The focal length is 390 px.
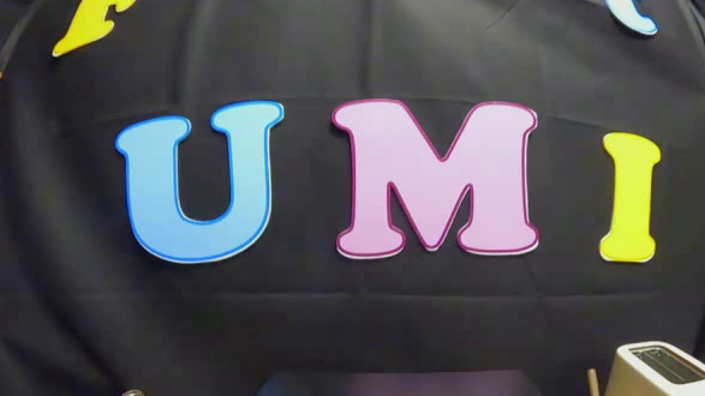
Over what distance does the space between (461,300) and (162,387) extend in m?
0.622

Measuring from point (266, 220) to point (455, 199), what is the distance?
1.064 feet

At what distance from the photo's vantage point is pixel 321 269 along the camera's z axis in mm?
656

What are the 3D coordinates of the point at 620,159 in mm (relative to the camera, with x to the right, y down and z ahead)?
(530, -129, 672)

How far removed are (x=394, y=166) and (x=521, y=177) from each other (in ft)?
0.751

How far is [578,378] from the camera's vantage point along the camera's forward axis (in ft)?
2.047

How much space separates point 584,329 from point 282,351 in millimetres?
588

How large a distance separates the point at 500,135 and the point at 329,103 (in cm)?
30.6

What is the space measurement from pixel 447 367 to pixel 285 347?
0.301 metres

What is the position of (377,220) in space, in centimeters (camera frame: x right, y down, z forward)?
(4.2, 4.2, 65.9)

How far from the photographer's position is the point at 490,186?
66.3cm

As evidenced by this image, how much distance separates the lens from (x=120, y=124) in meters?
0.685

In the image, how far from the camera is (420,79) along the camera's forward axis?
0.694 metres

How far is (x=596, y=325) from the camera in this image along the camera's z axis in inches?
25.00

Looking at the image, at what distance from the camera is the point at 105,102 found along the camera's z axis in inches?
27.19

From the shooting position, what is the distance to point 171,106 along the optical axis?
2.258 ft

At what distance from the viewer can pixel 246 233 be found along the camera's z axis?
66.1cm

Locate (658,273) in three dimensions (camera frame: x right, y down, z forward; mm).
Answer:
(653, 138, 646)
